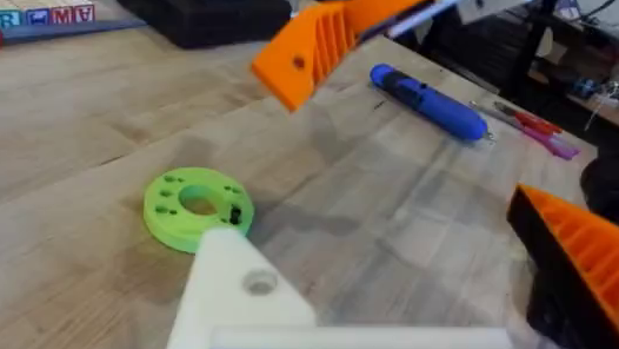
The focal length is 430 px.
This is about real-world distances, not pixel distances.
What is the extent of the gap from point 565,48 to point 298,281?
1.962 m

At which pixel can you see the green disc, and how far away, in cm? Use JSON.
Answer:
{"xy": [197, 205], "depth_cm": 37.8}

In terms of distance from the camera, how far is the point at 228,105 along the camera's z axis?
534 mm

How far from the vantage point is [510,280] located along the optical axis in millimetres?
438

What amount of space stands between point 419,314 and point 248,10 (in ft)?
1.672

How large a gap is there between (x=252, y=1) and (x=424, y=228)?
451 mm

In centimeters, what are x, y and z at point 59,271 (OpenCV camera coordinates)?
(-17.1, 6.6, 29.5)

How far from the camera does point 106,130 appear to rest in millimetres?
426

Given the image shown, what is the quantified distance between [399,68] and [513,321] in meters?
0.568

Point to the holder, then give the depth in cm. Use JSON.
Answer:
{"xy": [188, 228], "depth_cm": 33.6}

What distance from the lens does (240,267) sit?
12.2 centimetres

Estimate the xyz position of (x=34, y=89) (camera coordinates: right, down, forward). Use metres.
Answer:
(-0.281, -0.087, 0.442)

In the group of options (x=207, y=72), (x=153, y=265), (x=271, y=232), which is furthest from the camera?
(x=207, y=72)

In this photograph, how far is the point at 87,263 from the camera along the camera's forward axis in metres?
0.307

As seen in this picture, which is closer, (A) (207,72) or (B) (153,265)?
(B) (153,265)

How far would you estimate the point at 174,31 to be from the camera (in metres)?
0.604

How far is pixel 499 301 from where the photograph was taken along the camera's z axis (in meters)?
0.409

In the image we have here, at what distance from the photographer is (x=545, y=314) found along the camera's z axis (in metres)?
0.390
